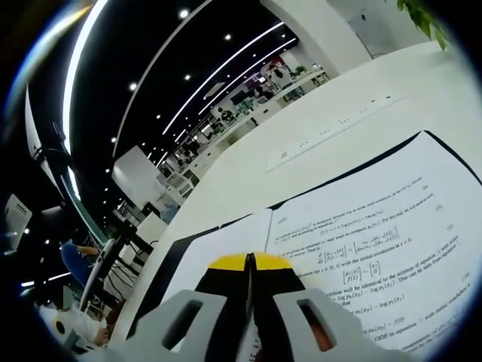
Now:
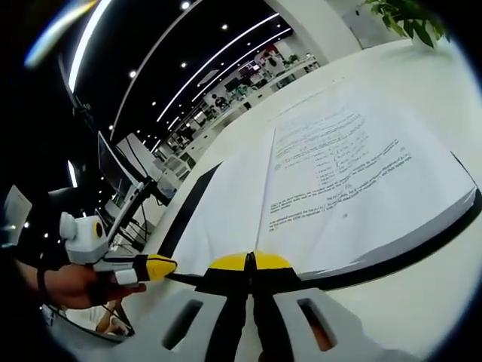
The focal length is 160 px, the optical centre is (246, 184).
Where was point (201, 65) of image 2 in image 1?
[206, 78]
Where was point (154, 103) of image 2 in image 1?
[158, 116]
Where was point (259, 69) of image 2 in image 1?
[265, 81]
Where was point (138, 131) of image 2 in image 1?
[143, 144]
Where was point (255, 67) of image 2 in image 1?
[261, 79]
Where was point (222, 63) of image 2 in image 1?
[228, 75]
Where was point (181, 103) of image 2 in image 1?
[187, 116]
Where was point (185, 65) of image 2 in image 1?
[189, 77]
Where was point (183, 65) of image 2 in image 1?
[187, 77]
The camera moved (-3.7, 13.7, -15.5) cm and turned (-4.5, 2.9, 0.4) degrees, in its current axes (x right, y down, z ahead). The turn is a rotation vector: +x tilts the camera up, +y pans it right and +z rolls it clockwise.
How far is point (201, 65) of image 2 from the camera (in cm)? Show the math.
Same point in image 1: (206, 78)
Lens distortion: too large to triangulate
Depth by eye: about 400.6 cm
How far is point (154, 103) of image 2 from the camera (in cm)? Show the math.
Same point in image 1: (158, 116)
Lens distortion: too large to triangulate
Depth by eye: about 394.9 cm
